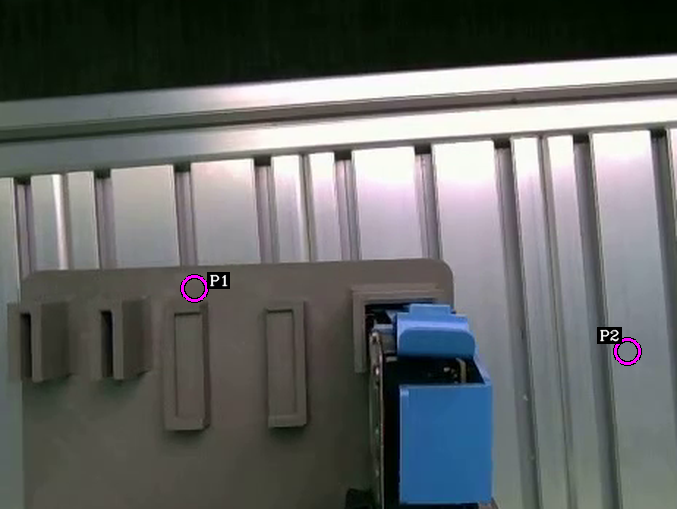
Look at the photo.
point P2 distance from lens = 27.6 centimetres
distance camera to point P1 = 28.2 centimetres
